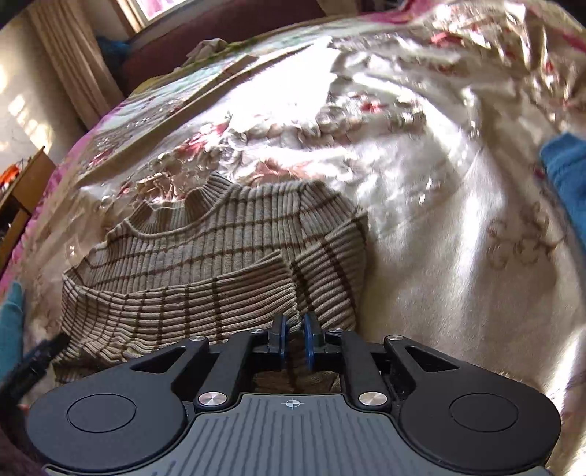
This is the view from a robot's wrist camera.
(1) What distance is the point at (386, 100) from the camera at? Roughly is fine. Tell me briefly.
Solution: Along the camera's viewing axis, the point at (386, 100) is 31 cm out.
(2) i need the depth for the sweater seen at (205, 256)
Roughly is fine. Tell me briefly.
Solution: The sweater seen at (205, 256) sits 24 cm from the camera.
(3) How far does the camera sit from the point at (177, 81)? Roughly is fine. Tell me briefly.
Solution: The estimated depth of the point at (177, 81) from the camera is 85 cm.
